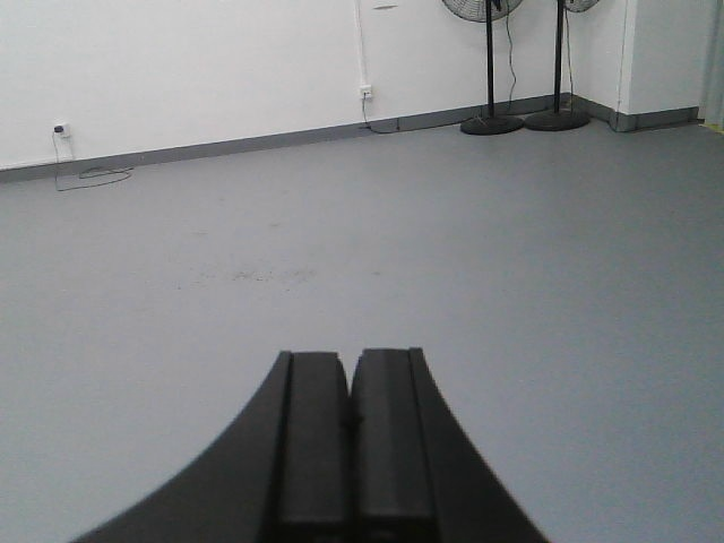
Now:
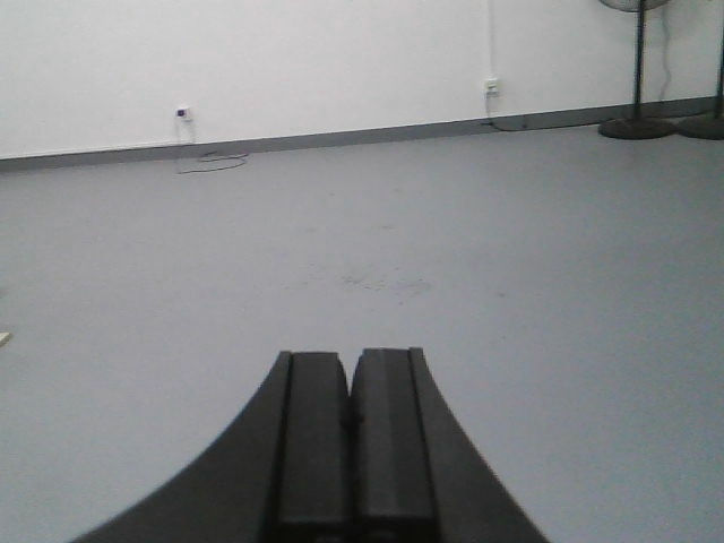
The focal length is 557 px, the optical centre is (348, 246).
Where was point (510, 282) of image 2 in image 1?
[386, 262]
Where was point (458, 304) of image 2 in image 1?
[341, 286]
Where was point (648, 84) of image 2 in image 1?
[499, 86]
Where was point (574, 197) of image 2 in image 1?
[440, 187]
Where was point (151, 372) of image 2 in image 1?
[43, 379]
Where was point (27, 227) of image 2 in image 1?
out of view
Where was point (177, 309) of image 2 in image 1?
[66, 318]
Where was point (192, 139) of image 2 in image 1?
[72, 156]
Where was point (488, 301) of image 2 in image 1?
[366, 280]
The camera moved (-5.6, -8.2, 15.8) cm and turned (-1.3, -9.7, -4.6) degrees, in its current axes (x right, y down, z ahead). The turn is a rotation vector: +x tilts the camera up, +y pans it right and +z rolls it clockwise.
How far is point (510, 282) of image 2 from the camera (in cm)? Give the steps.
Same point in image 1: (386, 262)
Lens distortion: small
Without the rotation = (386, 262) rotated by (1.3, 9.7, 4.6) degrees = (482, 257)
Shift in x = 482 - 510 = -28 px
Pixels from centre = 482 - 348 = 134 px
Depth = (focal length * move right - pixels from centre * move ahead) / shift = (557 * (-5.6) - 134 * 15.8) / (-28) = (-3119.2 - 2117.2) / (-28) = -5236.4 / (-28) = 187.0 cm
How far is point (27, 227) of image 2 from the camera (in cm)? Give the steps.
Same point in image 1: out of view, so can't triangulate
Estimated depth ~ 287.0 cm
